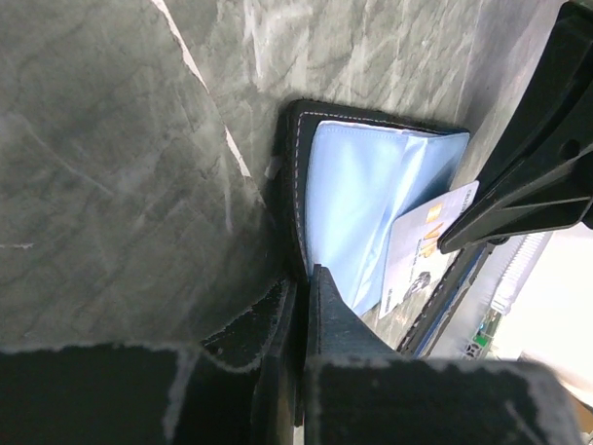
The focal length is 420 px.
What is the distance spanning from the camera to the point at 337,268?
0.164 metres

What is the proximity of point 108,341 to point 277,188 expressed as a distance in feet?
0.200

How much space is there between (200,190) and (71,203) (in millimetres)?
30

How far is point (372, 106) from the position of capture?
152mm

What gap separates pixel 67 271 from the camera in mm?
88

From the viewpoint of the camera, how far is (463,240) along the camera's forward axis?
0.226m

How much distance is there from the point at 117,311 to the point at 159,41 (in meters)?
0.061

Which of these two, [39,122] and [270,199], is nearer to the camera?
[39,122]

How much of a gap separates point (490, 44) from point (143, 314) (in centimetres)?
21.7

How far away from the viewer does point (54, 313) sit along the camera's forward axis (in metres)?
0.089

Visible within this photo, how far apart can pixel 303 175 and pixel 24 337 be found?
0.078m

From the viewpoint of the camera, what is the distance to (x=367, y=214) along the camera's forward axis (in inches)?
6.55

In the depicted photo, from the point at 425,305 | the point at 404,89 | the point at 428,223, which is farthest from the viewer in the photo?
the point at 425,305

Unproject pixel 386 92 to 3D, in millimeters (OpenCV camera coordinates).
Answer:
(34, -49, 156)

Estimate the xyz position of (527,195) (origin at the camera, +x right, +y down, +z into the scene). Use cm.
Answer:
(12.0, -1.4, 20.9)

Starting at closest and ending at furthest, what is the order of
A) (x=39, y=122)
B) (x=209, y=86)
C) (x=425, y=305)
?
(x=39, y=122) < (x=209, y=86) < (x=425, y=305)

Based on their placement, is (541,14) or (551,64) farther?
(541,14)

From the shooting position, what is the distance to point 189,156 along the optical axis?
99mm

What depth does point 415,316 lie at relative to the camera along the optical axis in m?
0.342

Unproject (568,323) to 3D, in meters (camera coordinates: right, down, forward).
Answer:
(1.144, 0.426, 1.677)

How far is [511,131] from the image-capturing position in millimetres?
202

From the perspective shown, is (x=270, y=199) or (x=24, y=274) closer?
(x=24, y=274)

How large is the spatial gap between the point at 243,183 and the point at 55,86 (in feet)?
0.174
